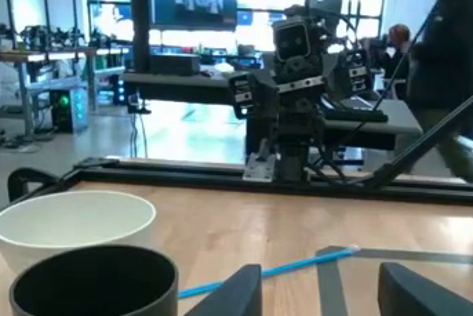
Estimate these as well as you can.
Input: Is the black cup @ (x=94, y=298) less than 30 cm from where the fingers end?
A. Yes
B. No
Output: A
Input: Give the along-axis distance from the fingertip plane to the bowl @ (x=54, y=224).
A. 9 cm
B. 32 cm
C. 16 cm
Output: B
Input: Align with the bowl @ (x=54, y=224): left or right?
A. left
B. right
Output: A
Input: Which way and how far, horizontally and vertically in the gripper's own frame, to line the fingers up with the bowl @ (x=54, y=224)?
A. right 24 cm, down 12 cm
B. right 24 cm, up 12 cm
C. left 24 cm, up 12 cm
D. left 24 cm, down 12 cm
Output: D
